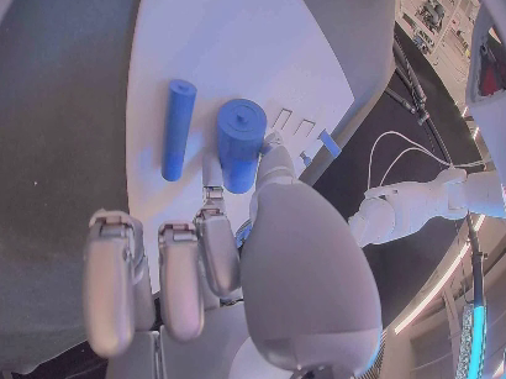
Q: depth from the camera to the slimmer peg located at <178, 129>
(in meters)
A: That's 0.08 m.
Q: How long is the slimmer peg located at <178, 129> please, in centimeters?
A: around 5 cm
